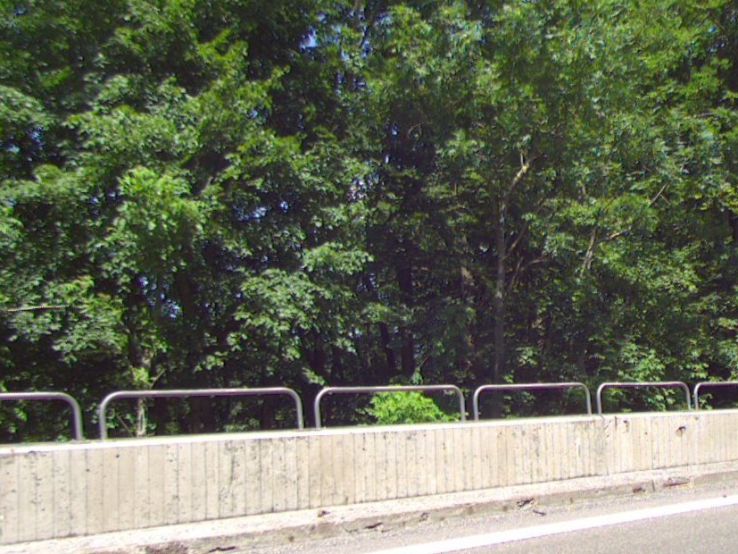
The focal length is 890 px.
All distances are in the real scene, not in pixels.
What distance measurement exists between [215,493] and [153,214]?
5461mm

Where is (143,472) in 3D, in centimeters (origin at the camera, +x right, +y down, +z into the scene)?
(-185, 156, 747)

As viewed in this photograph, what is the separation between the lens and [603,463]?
10.5m

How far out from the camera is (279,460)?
8.18 metres

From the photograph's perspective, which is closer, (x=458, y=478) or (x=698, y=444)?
(x=458, y=478)

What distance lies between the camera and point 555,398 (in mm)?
18849

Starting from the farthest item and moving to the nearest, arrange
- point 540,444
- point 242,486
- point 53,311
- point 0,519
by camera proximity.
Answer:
point 53,311 → point 540,444 → point 242,486 → point 0,519

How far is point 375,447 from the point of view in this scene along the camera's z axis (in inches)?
345

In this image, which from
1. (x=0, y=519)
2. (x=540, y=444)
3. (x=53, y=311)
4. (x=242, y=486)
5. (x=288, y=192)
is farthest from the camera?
(x=288, y=192)

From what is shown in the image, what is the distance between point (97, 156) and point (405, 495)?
726 centimetres

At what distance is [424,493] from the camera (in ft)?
29.5

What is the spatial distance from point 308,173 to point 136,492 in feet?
28.1

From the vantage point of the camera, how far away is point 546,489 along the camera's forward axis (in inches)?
358

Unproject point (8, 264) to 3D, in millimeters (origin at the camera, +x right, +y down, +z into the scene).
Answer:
(-5569, -157, 14594)

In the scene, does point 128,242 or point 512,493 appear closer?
point 512,493

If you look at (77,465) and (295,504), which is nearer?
(77,465)

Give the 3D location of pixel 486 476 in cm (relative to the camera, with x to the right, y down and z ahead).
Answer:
(129, 209, 947)

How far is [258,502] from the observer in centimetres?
800

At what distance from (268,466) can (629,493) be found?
412 cm

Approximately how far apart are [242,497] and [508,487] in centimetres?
299

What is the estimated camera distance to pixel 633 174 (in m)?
19.3

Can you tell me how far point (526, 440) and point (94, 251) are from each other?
24.0 feet

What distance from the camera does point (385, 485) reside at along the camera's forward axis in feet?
28.7
